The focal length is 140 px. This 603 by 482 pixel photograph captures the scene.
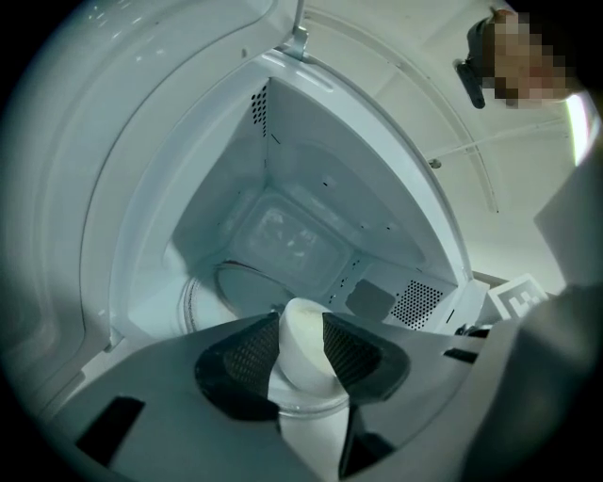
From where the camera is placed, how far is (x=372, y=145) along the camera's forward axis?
0.068 metres

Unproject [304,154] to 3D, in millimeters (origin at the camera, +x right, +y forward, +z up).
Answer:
(5, 125, 86)

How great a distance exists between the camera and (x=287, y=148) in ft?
0.411

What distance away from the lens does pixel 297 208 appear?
31.5 cm

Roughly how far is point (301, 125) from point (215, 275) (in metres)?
0.196

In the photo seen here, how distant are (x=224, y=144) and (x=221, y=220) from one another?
7.21 inches

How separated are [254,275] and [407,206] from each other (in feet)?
0.830

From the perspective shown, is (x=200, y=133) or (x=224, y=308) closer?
(x=200, y=133)

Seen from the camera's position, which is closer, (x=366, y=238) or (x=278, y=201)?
(x=366, y=238)

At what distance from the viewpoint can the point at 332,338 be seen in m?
0.085

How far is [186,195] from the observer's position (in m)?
0.069

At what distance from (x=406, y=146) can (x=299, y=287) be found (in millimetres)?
333

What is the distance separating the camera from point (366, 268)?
297 mm

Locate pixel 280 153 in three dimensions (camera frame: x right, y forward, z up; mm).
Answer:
(-22, 143, 99)

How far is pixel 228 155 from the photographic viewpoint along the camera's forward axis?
0.094 metres

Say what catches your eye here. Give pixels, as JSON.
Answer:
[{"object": "white rounded bowl", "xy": [303, 325]}]

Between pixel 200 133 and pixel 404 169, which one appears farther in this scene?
pixel 404 169

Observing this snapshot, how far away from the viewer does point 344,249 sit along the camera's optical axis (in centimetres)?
35.4
